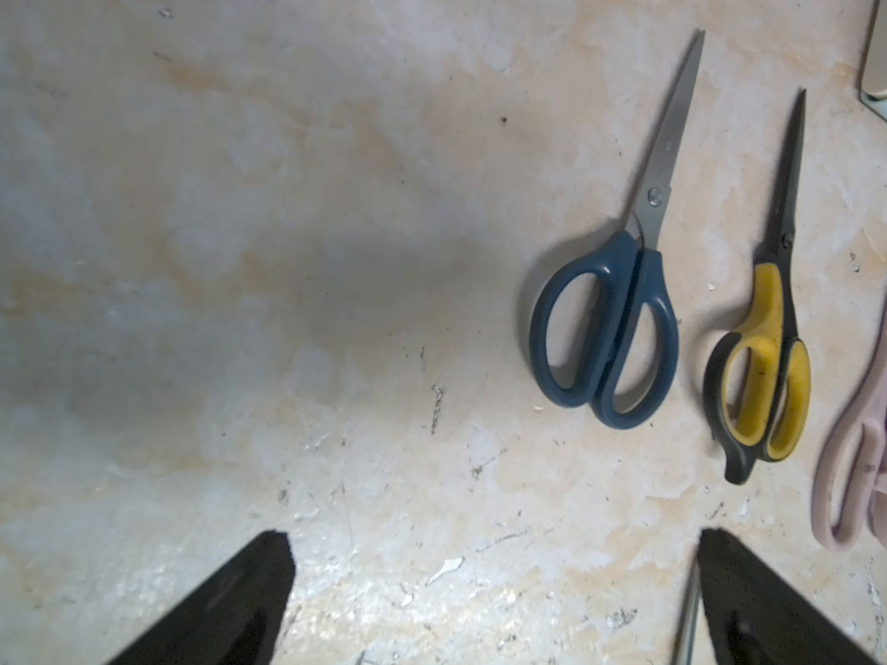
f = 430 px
<question>Say whether the scissors seen at (x=626, y=264) is left of the gripper.</question>
<answer>no</answer>
<question>how far ahead of the gripper tips is the scissors seen at (x=626, y=264) along its axis
Round it. Answer in a sentence.</question>
<answer>The scissors seen at (x=626, y=264) is 10 cm ahead.</answer>
<question>In the image, to point at the scissors seen at (x=626, y=264), up or down for the end effector? Answer in a sentence.</question>
<answer>Go up to aim at the scissors seen at (x=626, y=264).</answer>
